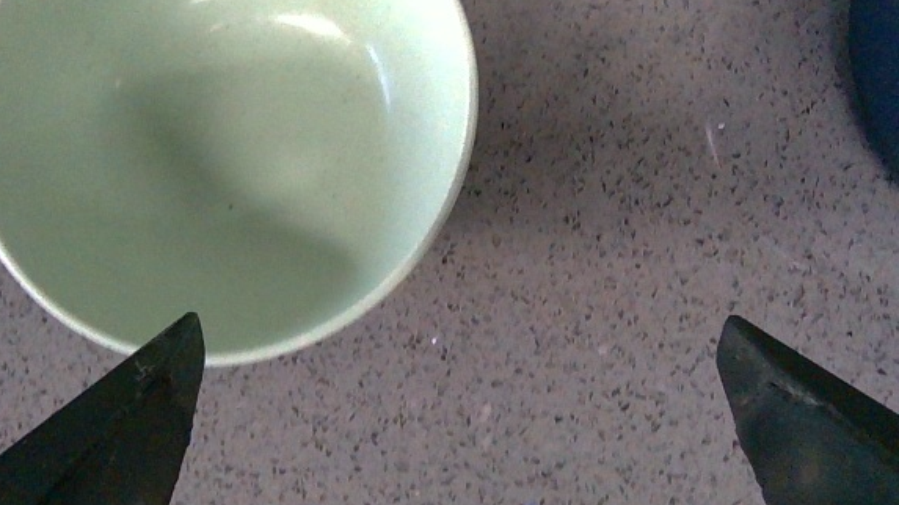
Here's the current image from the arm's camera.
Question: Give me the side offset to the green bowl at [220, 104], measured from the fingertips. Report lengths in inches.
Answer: 2.7 in to the left

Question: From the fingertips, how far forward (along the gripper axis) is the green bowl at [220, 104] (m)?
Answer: 0.124 m

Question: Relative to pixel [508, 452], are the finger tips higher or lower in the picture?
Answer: higher

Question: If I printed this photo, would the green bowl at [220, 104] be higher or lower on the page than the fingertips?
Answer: higher

